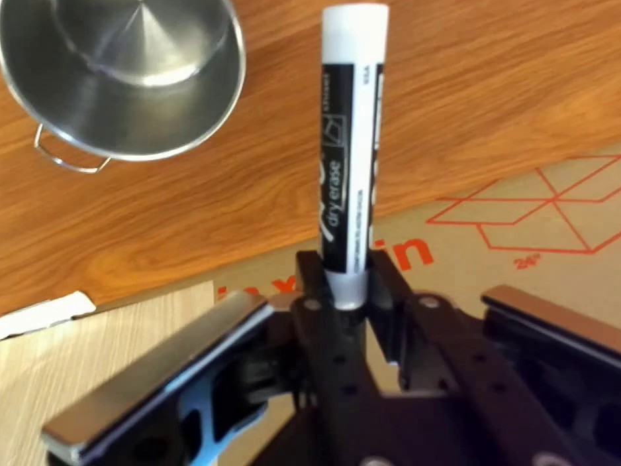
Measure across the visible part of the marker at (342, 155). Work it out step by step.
Actual span ≈ 1.6 cm
Edges: (321, 154), (376, 158)
Span in pixels = √((376 − 321)² + (158 − 154)²) = 55 px
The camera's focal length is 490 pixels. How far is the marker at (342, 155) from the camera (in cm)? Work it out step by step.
Distance = focal length × actual span ÷ span in pixels = 490 × 1.6 ÷ 55 = 14.3 cm
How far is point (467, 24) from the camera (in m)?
0.25
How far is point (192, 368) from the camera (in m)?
0.10
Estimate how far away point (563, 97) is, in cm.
28.4
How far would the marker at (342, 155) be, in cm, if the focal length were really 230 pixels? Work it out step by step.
Distance = focal length × actual span ÷ span in pixels = 230 × 1.6 ÷ 55 = 6.7 cm
